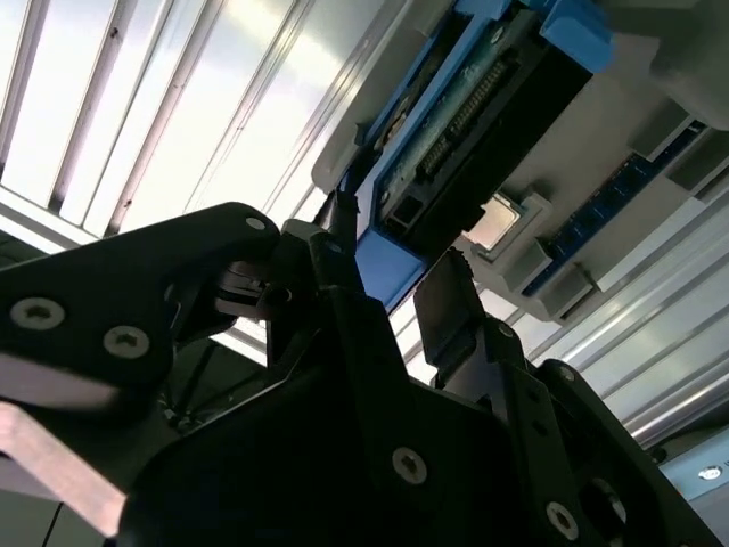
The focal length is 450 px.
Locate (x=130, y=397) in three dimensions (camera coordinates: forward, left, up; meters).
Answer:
(0.061, 0.032, -0.017)

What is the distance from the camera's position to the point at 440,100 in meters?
0.146

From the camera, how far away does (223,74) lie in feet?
0.862

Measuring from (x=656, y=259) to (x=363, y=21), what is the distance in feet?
0.822

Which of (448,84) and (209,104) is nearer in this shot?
(448,84)

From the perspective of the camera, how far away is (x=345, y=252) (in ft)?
0.374

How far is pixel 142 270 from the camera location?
7.9cm

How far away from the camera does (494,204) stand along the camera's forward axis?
27.9cm

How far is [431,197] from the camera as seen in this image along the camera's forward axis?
0.428 feet

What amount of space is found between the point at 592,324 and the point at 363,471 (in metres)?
0.333

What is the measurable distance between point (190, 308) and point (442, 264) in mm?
83

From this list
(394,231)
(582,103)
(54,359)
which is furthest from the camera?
(582,103)

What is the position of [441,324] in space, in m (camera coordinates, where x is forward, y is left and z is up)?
(0.132, -0.023, -0.015)

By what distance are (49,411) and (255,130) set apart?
24.4 centimetres

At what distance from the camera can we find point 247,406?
0.231 feet

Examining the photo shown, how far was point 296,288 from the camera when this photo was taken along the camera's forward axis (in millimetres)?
105

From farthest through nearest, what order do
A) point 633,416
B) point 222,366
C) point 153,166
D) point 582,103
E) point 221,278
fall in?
1. point 222,366
2. point 633,416
3. point 153,166
4. point 582,103
5. point 221,278

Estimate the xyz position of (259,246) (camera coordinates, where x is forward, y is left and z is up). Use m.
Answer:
(0.102, 0.023, 0.006)

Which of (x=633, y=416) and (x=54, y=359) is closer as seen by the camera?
(x=54, y=359)

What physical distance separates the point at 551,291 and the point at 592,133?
108 mm

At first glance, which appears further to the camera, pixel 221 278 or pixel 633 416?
pixel 633 416

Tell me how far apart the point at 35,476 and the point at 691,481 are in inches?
18.58

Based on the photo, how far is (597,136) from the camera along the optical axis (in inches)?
10.34
